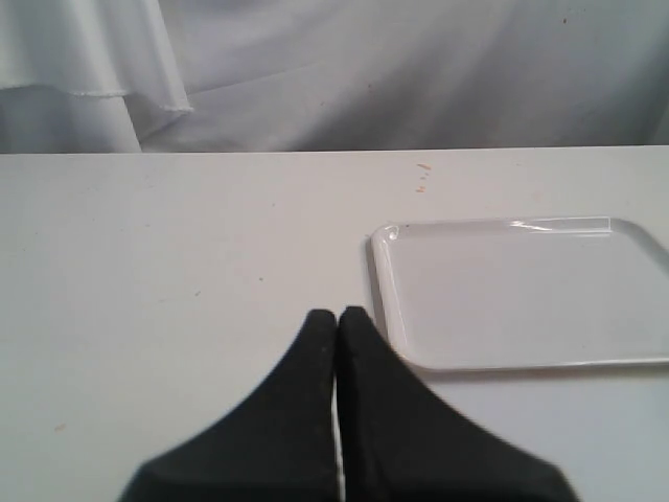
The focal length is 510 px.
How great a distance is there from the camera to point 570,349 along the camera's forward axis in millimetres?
375

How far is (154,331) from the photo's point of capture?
40.4cm

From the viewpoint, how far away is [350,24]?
760mm

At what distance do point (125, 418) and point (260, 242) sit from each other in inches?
8.46

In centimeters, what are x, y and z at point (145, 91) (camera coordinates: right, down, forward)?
(-28.3, -20.7, 78.6)

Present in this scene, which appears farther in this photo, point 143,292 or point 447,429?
point 143,292

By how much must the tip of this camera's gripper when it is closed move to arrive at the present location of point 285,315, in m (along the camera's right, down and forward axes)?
(-0.039, 0.039, 0.296)

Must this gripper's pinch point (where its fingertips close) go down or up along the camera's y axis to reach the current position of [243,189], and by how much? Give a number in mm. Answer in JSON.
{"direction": "up", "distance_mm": 77}

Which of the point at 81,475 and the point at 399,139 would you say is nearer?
the point at 81,475

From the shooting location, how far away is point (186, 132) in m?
0.84

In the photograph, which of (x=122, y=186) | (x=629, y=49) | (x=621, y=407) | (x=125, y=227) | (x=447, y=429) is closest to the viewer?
(x=447, y=429)

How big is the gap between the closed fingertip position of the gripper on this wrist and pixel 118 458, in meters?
0.25

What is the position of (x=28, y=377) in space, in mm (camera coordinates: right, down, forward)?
(-215, 106, 369)

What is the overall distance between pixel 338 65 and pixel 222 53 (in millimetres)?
177

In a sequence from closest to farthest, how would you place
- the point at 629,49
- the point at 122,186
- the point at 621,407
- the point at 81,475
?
the point at 81,475 < the point at 621,407 < the point at 122,186 < the point at 629,49

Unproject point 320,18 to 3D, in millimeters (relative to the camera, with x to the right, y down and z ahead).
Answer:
(-17, -306, 757)

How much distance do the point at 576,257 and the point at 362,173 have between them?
0.889 feet

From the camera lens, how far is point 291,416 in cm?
7.1

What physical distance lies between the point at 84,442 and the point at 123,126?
0.57 m

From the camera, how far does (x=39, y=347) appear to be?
0.39m

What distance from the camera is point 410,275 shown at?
0.46m

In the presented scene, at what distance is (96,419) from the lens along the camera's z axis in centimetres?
33.5

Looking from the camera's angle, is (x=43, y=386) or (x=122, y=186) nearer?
(x=43, y=386)

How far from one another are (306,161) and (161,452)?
433 mm

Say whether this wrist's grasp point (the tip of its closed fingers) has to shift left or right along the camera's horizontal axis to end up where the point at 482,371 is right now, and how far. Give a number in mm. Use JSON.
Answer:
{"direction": "right", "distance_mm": 102}

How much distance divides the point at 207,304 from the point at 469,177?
14.12 inches

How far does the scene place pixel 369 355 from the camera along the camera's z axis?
9.2cm
